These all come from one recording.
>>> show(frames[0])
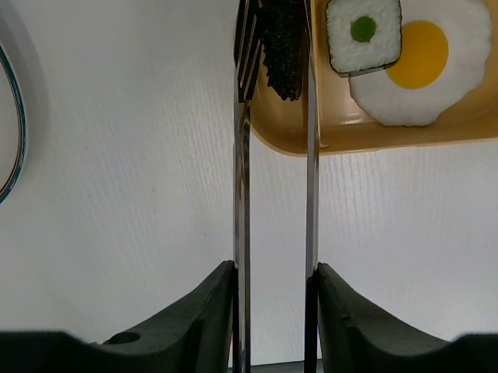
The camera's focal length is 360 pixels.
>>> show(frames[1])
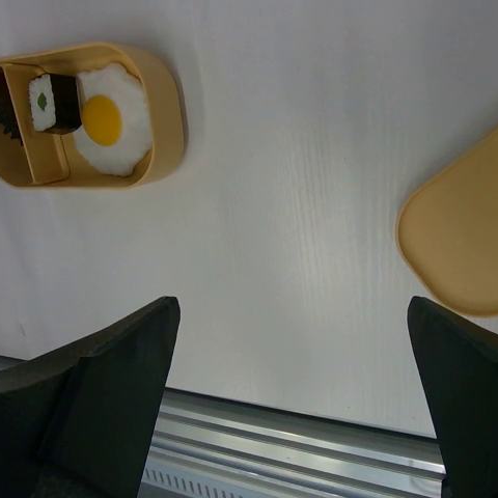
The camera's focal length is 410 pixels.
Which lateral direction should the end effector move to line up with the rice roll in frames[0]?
Right.
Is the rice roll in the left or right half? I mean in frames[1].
Left.
